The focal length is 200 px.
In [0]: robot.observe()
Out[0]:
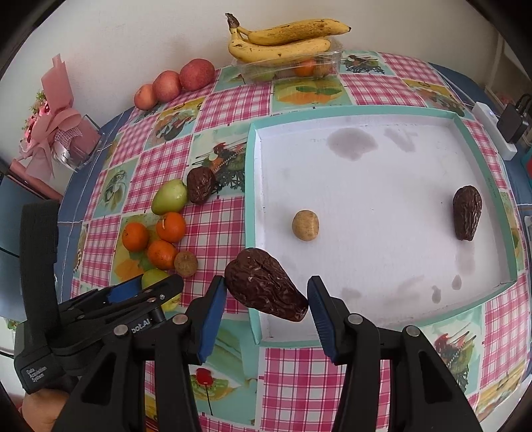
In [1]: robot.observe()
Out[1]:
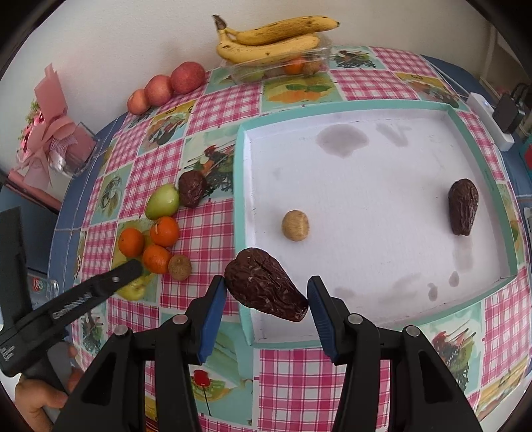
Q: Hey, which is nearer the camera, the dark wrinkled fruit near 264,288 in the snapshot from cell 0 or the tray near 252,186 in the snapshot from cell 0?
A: The dark wrinkled fruit.
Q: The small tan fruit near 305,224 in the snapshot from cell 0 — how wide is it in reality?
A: About 23 mm.
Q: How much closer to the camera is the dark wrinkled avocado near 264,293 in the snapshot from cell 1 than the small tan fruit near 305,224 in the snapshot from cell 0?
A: 65 mm.
